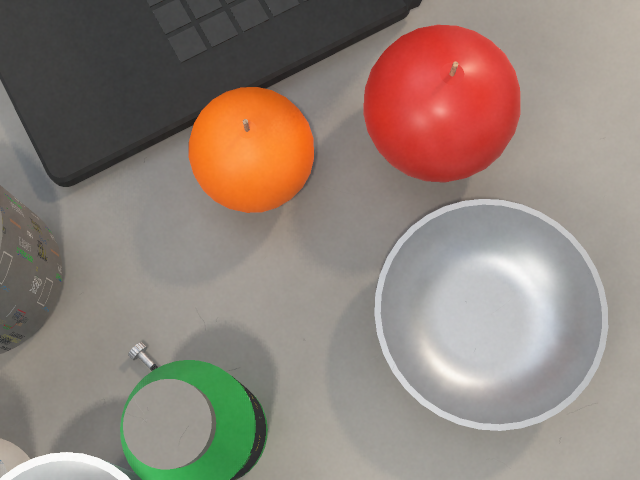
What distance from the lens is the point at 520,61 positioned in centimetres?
47.2

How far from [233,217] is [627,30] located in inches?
9.64

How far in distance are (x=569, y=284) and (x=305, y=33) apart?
0.193 metres

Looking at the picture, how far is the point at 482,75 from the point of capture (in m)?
0.393

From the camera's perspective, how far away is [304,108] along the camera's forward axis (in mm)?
465

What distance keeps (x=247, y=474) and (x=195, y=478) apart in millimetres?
112

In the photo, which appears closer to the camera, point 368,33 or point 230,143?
point 230,143

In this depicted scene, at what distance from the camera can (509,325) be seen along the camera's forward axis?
43.3 cm

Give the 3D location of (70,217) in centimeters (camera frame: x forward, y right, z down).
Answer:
(45.0, -13.3, -1.2)

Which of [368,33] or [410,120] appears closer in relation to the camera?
[410,120]

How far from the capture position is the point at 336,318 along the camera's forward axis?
0.437 meters

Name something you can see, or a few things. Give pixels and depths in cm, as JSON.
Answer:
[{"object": "bowl", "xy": [491, 314], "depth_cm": 43.4}]

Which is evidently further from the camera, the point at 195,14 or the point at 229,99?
the point at 195,14

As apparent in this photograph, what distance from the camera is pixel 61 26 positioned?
1.519 feet

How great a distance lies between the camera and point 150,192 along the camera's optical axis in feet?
1.487

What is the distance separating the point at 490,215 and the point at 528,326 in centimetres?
6.0

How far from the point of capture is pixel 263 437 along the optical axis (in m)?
0.392

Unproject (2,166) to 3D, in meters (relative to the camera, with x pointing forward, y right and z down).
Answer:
(0.456, -0.171, -0.040)
